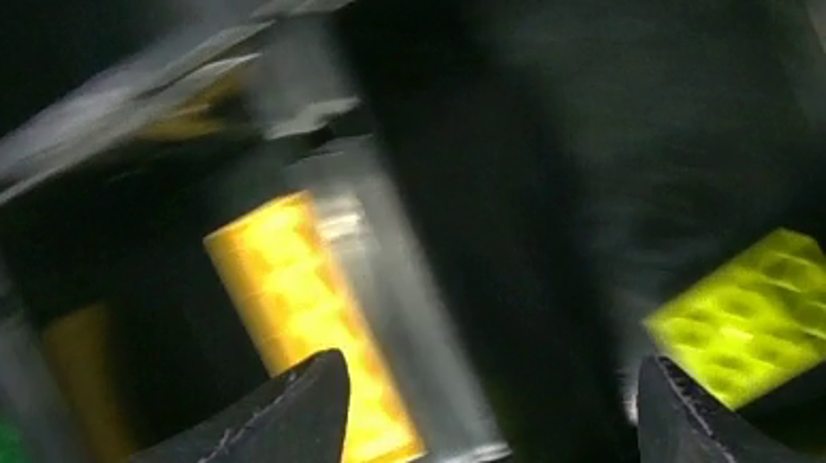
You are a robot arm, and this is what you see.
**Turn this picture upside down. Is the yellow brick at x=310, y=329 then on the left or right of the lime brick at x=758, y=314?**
right

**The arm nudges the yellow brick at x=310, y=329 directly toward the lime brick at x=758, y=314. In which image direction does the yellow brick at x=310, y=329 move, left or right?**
right

